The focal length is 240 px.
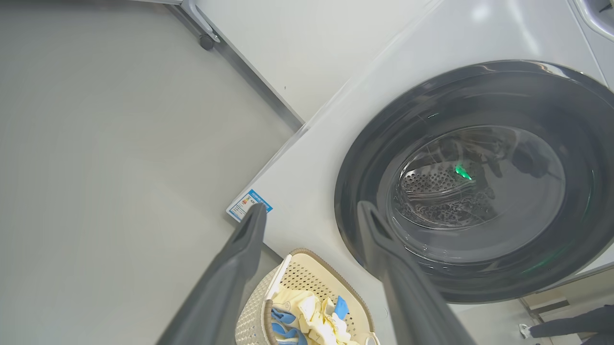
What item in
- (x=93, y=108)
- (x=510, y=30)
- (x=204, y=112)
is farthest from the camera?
(x=204, y=112)

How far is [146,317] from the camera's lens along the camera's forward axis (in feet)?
1.18

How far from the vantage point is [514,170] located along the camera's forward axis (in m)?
0.38

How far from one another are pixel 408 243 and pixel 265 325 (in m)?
0.31

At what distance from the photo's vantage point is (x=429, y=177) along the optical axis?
427 millimetres

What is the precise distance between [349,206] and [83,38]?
0.77 meters

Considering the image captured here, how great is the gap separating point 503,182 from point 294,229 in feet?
1.30

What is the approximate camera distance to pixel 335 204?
0.41 m

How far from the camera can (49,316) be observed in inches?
11.27

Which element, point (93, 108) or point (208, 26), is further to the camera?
point (208, 26)

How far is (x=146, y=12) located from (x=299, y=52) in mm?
565

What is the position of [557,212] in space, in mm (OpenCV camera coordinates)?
(403, 73, 359)

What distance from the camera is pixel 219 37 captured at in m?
0.88

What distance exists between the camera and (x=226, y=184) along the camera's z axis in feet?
2.03

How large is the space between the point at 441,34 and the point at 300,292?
487 mm

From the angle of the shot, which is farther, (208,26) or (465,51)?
(208,26)

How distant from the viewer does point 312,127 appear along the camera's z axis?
0.38m

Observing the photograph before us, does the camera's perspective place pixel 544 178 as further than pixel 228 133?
No

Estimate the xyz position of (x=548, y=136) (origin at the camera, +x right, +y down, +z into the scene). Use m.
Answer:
(0.335, -0.042, 0.312)

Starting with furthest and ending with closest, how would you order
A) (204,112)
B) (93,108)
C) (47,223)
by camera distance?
(204,112)
(93,108)
(47,223)

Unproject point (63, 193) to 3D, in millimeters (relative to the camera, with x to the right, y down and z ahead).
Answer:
(-401, 43, 371)

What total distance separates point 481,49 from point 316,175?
287 mm

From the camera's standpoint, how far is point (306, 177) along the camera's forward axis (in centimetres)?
42.6
